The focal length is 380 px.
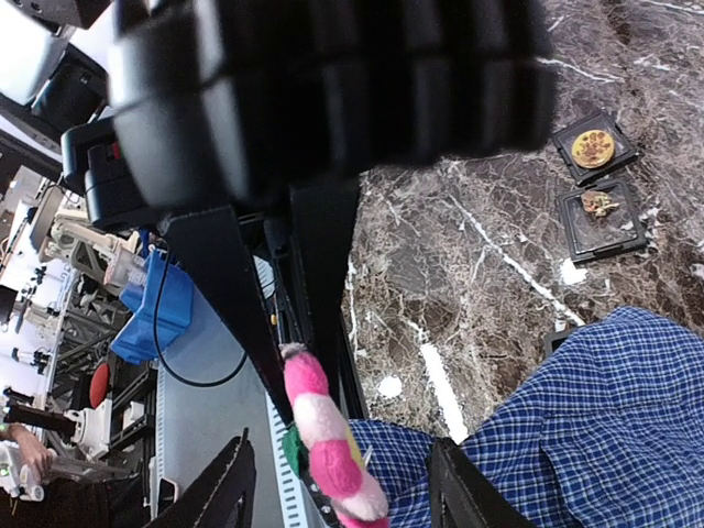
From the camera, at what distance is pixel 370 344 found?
1.320 feet

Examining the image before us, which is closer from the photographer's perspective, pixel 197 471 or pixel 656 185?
pixel 656 185

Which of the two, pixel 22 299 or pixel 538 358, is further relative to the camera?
pixel 22 299

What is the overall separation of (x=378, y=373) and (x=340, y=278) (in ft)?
0.979

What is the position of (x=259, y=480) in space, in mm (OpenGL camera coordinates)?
(-107, -278, -424)

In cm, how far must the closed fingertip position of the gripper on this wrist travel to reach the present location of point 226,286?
5.5

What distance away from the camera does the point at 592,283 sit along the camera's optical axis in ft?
0.868

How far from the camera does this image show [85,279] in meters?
2.553

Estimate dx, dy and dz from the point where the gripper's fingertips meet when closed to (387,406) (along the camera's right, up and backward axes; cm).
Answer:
(4.5, -8.9, -26.1)

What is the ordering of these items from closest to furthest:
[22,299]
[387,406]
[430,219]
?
[387,406] → [430,219] → [22,299]

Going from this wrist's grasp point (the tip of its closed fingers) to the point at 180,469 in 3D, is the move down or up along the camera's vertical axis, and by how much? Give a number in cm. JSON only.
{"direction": "down", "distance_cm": 30.5}

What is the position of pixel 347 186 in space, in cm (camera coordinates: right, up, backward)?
(0.1, 2.0, -9.7)

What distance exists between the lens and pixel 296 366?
0.320ft

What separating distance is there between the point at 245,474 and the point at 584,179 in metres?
0.348

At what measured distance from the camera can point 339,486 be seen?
82 millimetres

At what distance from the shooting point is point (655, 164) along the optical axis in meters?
0.251

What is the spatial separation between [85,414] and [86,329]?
8.904 feet

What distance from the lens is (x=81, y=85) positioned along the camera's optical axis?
28.2cm

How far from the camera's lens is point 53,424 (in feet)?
2.254

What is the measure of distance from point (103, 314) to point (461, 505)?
351.0cm

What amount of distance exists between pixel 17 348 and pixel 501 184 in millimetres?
3927

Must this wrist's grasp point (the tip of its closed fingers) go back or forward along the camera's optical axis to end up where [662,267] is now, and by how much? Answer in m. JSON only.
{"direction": "forward", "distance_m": 0.130}

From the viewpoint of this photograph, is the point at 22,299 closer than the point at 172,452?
No

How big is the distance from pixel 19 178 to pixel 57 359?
228.8 centimetres

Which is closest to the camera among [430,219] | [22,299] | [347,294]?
[430,219]

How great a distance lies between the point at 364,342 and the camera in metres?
0.409

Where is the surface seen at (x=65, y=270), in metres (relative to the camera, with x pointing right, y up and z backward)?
(-2.899, -0.058, -3.224)
